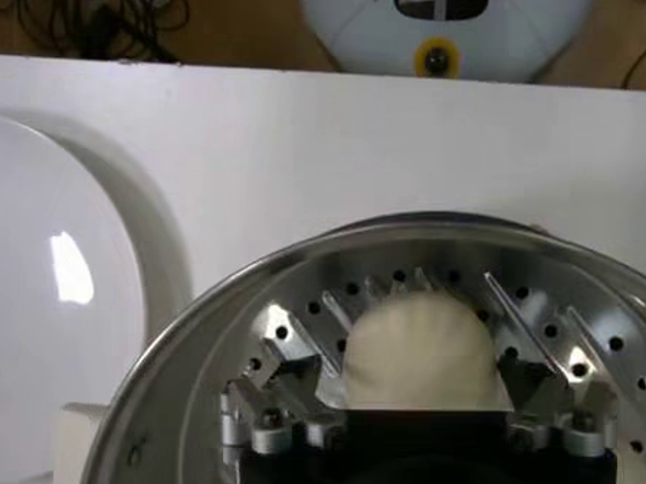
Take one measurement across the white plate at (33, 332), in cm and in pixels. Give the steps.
True span ≈ 30.3 cm
Edge pixels: (34, 131), (34, 477)
Apparent span = 477 − 131 = 346 px
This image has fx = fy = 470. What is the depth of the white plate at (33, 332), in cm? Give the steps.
Distance from the camera = focal length × true span / apparent span = 470 × 30.3 / 346 = 41.2 cm
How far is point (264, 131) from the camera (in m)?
0.390
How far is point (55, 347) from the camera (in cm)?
41.8
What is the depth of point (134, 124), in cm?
39.9
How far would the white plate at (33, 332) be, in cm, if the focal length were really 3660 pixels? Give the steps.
Distance from the camera = focal length × true span / apparent span = 3660 × 30.3 / 346 = 320.5 cm
